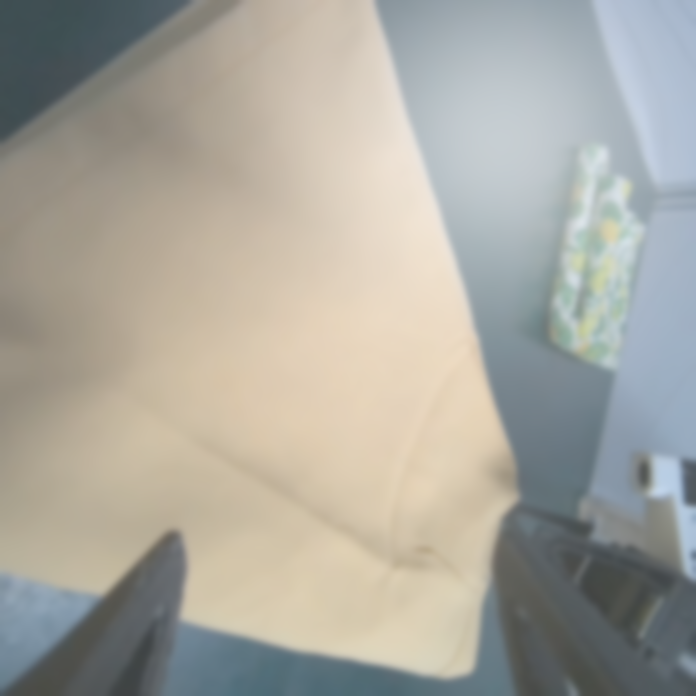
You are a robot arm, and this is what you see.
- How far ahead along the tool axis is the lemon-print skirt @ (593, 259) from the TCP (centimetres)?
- About 29.7 cm.
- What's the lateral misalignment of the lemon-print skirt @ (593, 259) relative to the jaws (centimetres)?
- 24.7 cm right.
